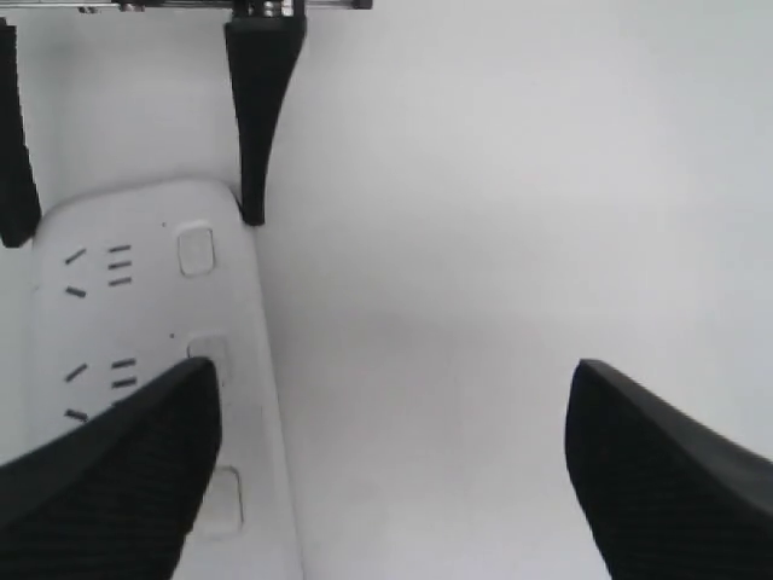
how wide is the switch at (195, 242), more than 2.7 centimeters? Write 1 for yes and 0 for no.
0
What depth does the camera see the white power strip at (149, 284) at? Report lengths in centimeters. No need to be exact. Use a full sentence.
The white power strip at (149, 284) appears at a camera distance of 20 centimeters.
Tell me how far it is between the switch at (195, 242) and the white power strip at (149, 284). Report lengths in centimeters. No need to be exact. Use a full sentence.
The real-world distance between the switch at (195, 242) and the white power strip at (149, 284) is approximately 2 centimeters.
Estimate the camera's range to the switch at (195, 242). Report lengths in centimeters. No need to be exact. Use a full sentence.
From the viewpoint of this photo, the switch at (195, 242) is 21 centimeters away.
